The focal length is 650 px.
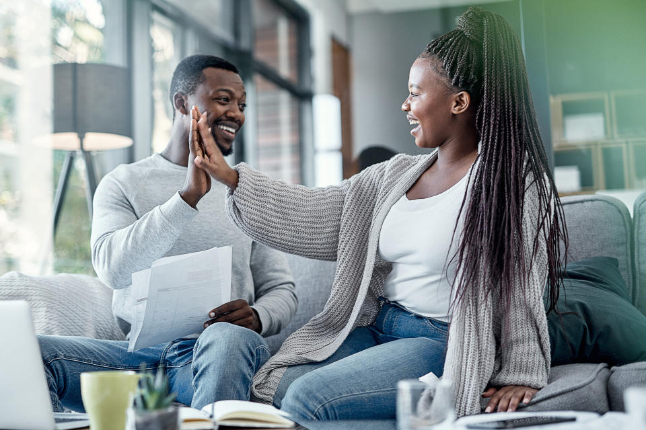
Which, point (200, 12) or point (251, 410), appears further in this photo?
point (200, 12)

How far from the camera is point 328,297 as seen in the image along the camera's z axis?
76.9 inches

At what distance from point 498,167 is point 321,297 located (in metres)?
0.77

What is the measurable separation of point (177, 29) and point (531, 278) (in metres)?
3.28

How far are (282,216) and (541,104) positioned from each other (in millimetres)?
1126

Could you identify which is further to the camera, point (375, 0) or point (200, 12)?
point (375, 0)

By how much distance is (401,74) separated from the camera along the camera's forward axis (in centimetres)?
639

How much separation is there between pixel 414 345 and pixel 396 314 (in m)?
0.14

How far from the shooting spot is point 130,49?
3418 mm

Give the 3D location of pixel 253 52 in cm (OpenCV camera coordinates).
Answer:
(-53, -125, 497)

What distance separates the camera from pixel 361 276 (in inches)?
63.3

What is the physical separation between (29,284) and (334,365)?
893mm

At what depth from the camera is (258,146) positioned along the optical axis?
18.0 ft

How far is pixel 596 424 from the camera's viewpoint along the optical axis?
2.90 ft

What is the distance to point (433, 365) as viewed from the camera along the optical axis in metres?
1.36

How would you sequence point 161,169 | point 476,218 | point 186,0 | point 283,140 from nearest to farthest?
point 476,218
point 161,169
point 186,0
point 283,140

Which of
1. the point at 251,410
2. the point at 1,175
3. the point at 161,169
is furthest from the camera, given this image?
the point at 1,175

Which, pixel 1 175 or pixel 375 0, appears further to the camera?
pixel 375 0

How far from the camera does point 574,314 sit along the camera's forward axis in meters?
1.44

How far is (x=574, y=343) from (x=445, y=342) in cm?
28

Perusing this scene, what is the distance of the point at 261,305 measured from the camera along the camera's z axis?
65.9 inches

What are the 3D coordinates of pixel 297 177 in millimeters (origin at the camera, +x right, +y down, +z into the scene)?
(-239, -344, 5969)

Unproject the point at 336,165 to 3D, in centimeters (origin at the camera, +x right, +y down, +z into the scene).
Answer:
(12, -46, 604)
